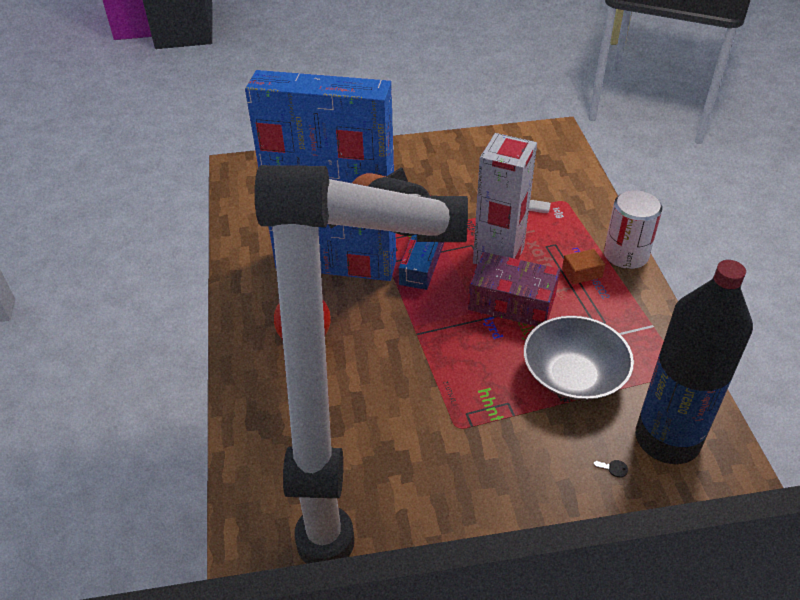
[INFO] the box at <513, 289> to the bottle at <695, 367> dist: 34 centimeters
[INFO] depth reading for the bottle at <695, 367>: 93 centimeters
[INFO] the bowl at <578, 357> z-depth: 119 centimeters
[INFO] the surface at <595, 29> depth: 344 centimeters
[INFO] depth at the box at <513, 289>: 122 centimeters
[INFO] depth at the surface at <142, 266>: 245 centimeters
